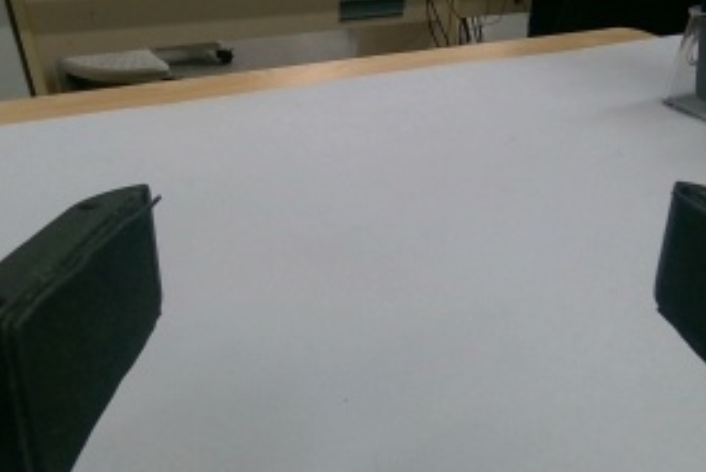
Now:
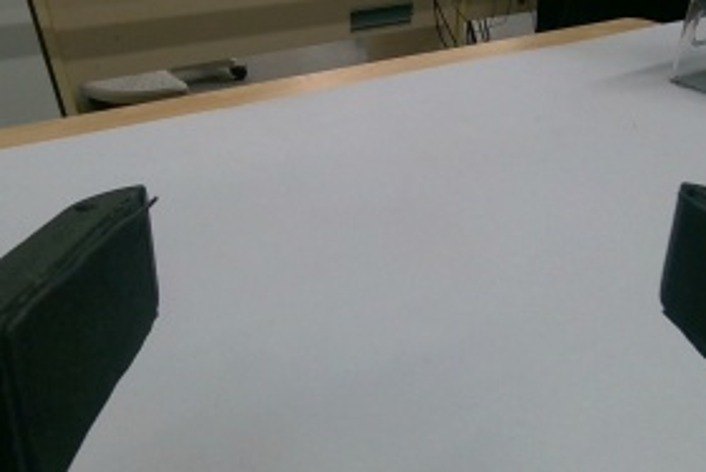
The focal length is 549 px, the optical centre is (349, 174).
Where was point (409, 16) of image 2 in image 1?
[401, 9]
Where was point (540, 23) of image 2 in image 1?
[533, 28]
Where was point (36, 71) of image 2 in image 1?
[3, 45]
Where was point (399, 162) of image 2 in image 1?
[350, 181]
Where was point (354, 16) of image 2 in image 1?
[344, 5]
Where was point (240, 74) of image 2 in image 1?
[226, 58]
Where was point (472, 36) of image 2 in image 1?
[466, 34]
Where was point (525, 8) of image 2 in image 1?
[520, 9]
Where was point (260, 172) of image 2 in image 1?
[188, 184]
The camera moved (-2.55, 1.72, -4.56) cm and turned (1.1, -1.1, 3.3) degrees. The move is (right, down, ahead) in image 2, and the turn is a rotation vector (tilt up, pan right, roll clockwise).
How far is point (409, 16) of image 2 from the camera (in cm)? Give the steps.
Match in image 1: (401, 9)
Lens distortion: small
Without the rotation = (401, 9) rotated by (-1.1, 1.1, -3.3) degrees = (402, 17)
Disparity in x = 402 − 409 = -7 px, too small to triangulate
Depth by eye ≈ 168.3 cm
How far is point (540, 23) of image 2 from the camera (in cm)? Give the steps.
Match in image 1: (533, 28)
Lens distortion: small
Without the rotation = (533, 28) rotated by (-1.1, 1.1, -3.3) degrees = (535, 28)
Disparity in x = 535 − 540 = -5 px, too small to triangulate
Depth by eye ≈ 158.0 cm
